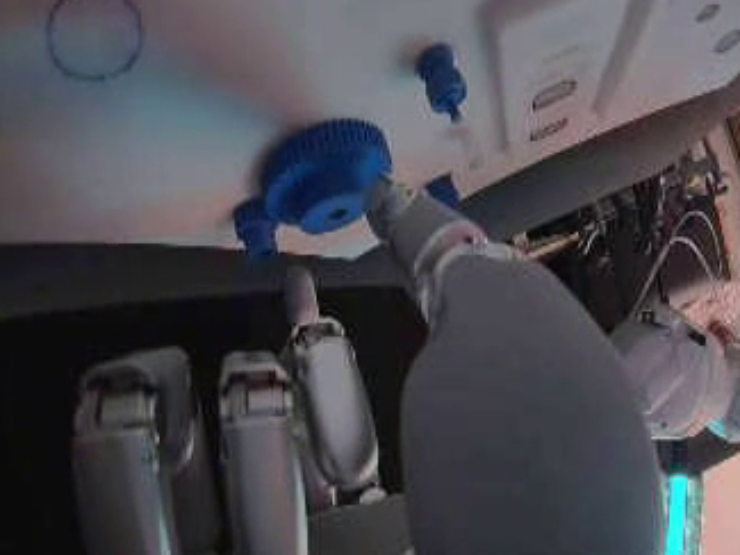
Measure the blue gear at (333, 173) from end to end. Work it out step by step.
True size ~ 5.5 cm
Edge pixels: (262, 197), (389, 155)
Apparent size = sqrt((389 - 262)**2 + (197 - 155)**2) = 134 px
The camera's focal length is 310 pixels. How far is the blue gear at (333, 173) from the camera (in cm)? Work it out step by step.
Distance from the camera = focal length * true size / apparent size = 310 * 5.5 / 134 = 12.7 cm
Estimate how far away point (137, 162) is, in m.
0.078
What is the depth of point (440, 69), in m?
0.092
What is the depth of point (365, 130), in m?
0.116
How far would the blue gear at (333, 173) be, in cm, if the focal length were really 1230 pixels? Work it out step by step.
Distance from the camera = focal length * true size / apparent size = 1230 * 5.5 / 134 = 50.5 cm
